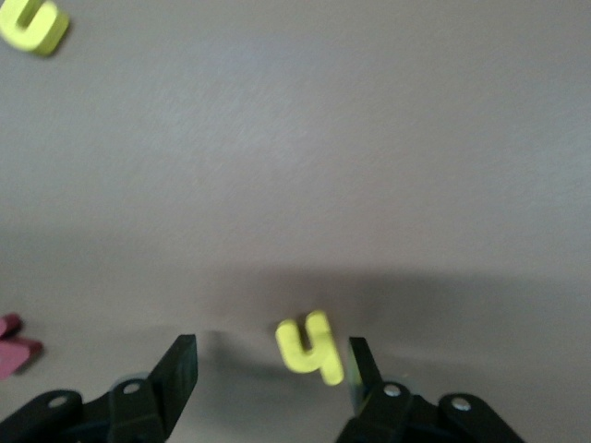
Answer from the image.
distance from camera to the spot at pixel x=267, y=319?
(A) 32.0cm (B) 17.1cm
B

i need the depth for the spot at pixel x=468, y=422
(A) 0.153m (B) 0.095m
B

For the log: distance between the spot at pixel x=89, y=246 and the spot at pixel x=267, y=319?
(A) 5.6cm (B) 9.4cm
B

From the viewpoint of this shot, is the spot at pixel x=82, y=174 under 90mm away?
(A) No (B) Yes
A

